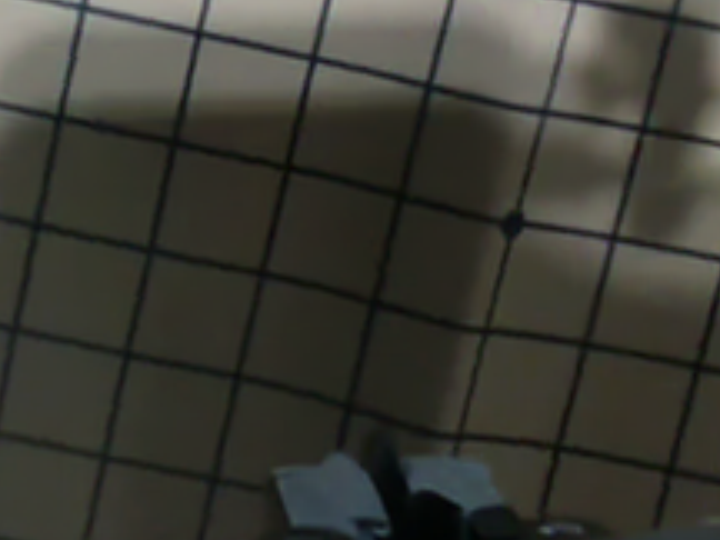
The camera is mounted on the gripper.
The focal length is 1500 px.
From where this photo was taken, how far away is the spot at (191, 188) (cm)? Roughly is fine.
Maybe 30 cm.
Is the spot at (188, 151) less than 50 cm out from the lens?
yes
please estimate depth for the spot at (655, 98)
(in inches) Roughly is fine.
12 in or so.
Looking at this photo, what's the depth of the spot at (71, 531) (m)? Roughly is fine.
The camera is 0.32 m from the spot at (71, 531).
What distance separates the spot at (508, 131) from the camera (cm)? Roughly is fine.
Roughly 31 cm from the viewpoint.
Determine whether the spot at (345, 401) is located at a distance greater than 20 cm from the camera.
yes
